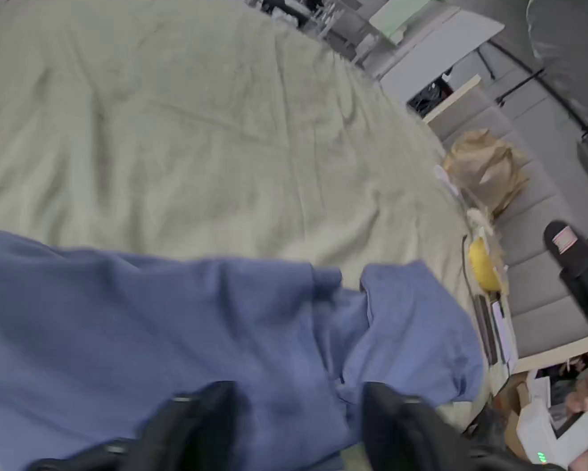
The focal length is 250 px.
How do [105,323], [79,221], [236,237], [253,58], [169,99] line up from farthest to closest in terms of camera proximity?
[253,58] > [169,99] > [236,237] > [79,221] > [105,323]

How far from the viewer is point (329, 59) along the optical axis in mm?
647

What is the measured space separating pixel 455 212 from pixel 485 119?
611mm

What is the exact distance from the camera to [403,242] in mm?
336

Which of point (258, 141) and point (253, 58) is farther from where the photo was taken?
point (253, 58)

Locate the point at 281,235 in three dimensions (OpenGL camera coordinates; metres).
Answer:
(-0.010, 0.000, -0.209)

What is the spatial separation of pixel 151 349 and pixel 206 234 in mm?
85

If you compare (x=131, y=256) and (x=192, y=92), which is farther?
(x=192, y=92)

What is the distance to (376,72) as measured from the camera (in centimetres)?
309.7

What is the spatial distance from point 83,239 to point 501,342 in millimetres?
765

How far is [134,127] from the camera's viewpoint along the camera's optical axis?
0.570 feet

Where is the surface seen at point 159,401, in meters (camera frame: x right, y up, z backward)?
(-0.067, -0.078, -0.095)

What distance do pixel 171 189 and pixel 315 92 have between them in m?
0.360

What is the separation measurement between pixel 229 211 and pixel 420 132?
90.6 centimetres

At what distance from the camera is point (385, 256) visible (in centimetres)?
29.1

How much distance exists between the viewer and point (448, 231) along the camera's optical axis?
1.651ft

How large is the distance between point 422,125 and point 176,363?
1.197m

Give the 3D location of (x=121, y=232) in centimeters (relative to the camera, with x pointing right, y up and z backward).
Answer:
(-10.6, 0.5, -13.4)

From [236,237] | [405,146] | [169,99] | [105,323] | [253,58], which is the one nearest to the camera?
[105,323]

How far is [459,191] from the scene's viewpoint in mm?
701

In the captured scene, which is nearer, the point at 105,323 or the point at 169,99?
the point at 105,323

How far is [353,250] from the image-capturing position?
10.14 inches

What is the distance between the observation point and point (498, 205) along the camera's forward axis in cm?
68.6
